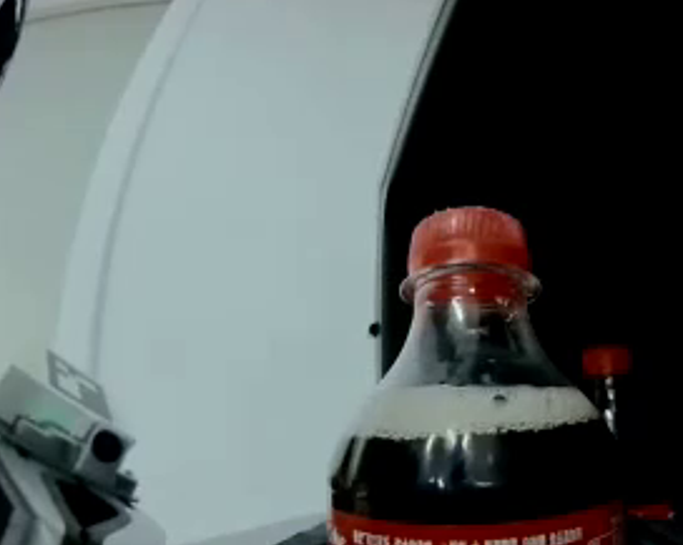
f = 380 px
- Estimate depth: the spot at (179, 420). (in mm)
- 783 mm.
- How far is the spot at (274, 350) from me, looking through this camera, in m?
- 0.846 m.
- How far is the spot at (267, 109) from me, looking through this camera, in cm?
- 109.6 cm.
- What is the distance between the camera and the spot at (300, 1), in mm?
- 1302 mm.
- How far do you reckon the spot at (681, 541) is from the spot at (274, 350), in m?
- 0.841 m.
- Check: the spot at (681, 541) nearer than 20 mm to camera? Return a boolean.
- False
